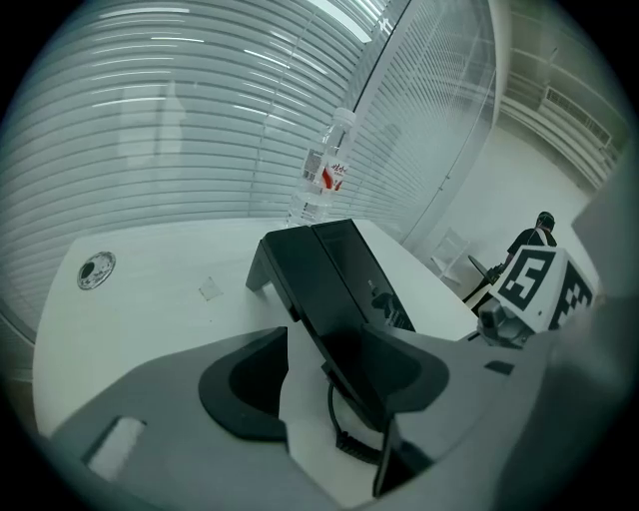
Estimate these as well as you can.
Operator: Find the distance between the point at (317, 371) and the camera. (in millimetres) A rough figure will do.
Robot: 132 millimetres
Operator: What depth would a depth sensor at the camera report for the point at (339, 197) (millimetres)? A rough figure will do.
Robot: 453 millimetres
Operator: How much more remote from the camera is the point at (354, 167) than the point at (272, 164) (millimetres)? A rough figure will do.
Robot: 127 millimetres
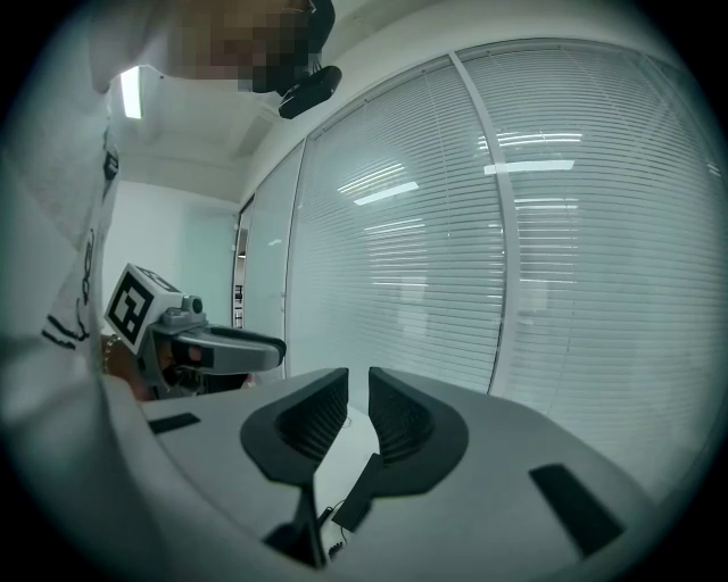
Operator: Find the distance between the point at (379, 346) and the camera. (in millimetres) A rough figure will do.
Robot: 601 millimetres
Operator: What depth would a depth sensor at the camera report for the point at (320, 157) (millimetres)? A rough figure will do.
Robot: 878 millimetres
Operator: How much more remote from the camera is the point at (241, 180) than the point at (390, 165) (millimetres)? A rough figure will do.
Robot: 1631 millimetres
